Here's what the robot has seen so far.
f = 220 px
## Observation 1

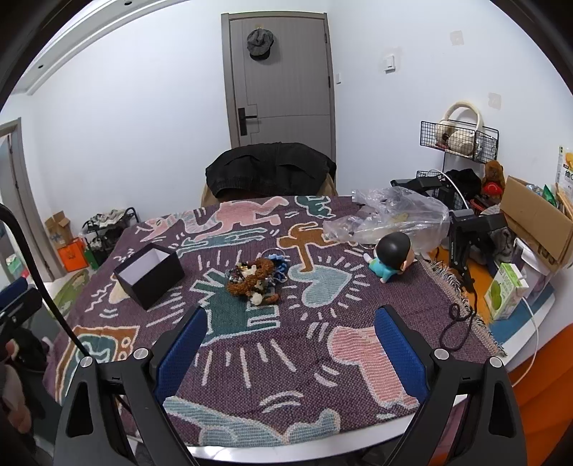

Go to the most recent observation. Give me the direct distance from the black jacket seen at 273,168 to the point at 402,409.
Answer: A string stretched from the black jacket seen at 273,168 to the point at 402,409 would measure 806 mm.
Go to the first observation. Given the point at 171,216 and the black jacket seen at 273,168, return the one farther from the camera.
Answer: Measured from the camera, the farther of the point at 171,216 and the black jacket seen at 273,168 is the black jacket seen at 273,168.
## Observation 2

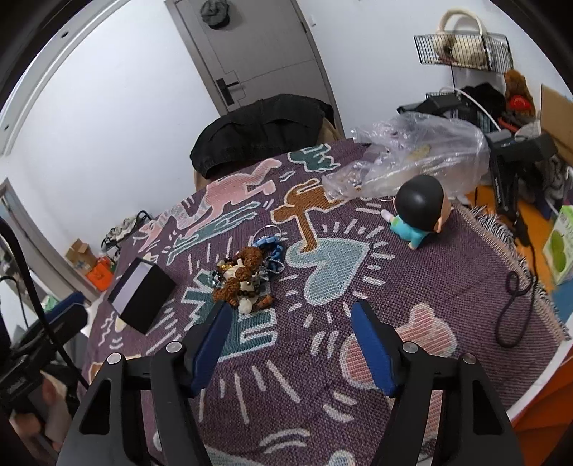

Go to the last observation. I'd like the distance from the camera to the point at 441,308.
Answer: The point at 441,308 is at a depth of 181 mm.
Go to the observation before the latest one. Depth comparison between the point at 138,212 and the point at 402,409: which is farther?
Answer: Comparing the point at 402,409 and the point at 138,212, the more distant object is the point at 138,212.
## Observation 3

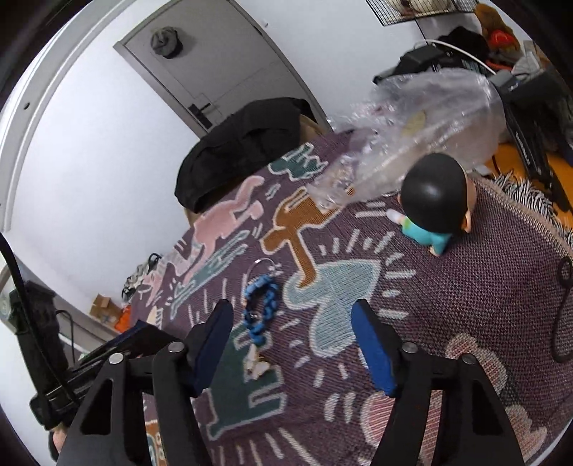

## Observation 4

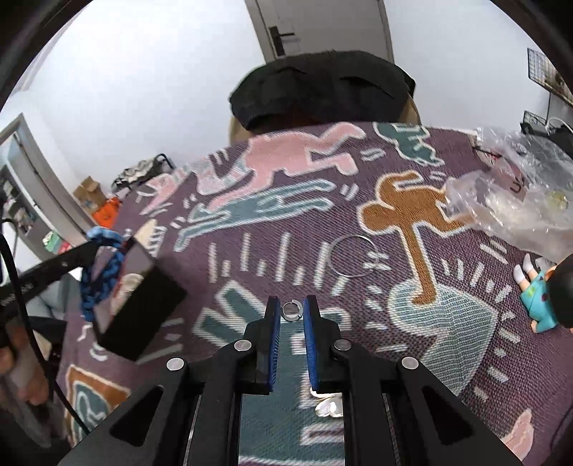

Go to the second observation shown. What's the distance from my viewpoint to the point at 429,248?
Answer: From where the picture was taken, the point at 429,248 is about 233 mm away.
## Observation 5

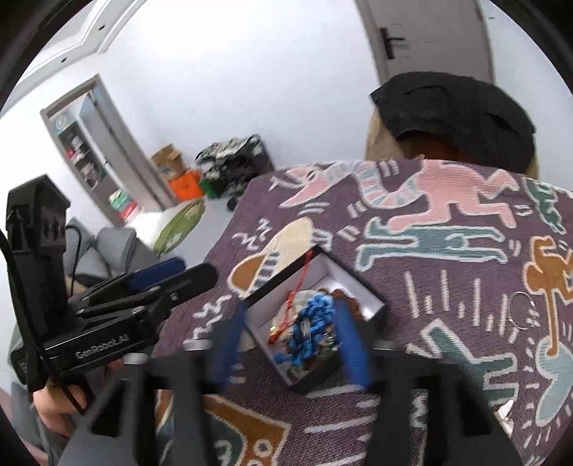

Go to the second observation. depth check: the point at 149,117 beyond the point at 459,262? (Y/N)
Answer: Y
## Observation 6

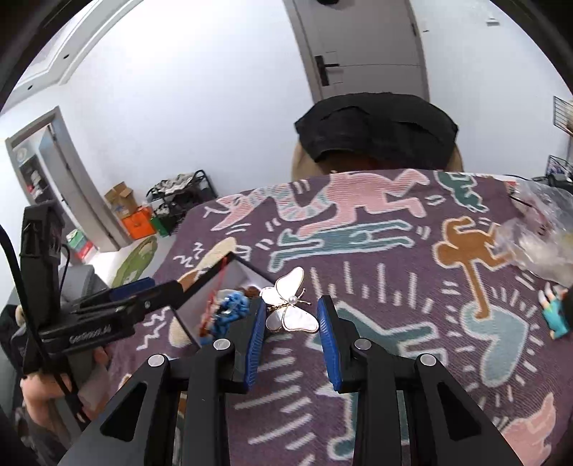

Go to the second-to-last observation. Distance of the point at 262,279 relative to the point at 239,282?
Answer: The actual distance between the point at 239,282 and the point at 262,279 is close to 37 mm.
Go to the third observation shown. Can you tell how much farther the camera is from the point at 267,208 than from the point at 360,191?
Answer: The extra depth of the point at 267,208 over the point at 360,191 is 190 mm.
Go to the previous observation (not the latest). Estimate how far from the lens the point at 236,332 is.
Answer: Along the camera's viewing axis, the point at 236,332 is 88 mm out.
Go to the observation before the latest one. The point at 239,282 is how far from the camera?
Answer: Relative to the camera, the point at 239,282 sits at a depth of 316 mm.
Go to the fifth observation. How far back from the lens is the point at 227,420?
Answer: The camera sees the point at 227,420 at a depth of 183 mm.
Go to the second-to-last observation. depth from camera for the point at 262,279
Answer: The point at 262,279 sits 306 mm from the camera.
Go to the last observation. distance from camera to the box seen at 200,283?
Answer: The box seen at 200,283 lies at roughly 271 mm from the camera.
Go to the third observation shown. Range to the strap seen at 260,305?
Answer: In camera coordinates, the strap seen at 260,305 has a depth of 266 mm.
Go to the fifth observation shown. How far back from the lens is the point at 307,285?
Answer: The point at 307,285 has a depth from the camera of 262 mm.
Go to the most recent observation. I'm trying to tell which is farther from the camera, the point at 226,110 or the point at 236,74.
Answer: As for the point at 226,110 and the point at 236,74, the farther away is the point at 226,110.
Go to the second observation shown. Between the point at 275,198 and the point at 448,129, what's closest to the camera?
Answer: Out of the point at 275,198 and the point at 448,129, closest to the camera is the point at 448,129.
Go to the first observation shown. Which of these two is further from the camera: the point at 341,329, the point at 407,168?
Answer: Depth comparison of the point at 341,329 and the point at 407,168: the farther is the point at 407,168.
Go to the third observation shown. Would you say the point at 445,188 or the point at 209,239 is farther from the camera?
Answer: Between the point at 445,188 and the point at 209,239, the greater distance from the camera belongs to the point at 209,239.
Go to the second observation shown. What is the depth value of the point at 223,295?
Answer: In camera coordinates, the point at 223,295 has a depth of 250 mm.
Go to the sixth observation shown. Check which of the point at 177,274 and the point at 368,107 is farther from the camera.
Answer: Seen from the camera, of the point at 177,274 and the point at 368,107 the further one is the point at 368,107.
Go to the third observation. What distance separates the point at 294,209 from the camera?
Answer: From the look of it, the point at 294,209 is 348 mm from the camera.
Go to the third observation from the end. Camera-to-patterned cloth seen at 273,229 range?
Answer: From where the picture was taken, the patterned cloth seen at 273,229 is about 258 mm away.
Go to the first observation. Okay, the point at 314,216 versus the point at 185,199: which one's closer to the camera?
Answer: Measured from the camera, the closer of the point at 314,216 and the point at 185,199 is the point at 314,216.
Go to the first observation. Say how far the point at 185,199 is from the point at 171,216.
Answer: The real-world distance between the point at 185,199 and the point at 171,216 is approximately 1324 mm.
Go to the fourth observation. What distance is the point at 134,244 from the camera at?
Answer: Looking through the camera, the point at 134,244 is about 244 mm away.
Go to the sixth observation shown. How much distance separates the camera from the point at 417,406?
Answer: The estimated depth of the point at 417,406 from the camera is 49 mm.
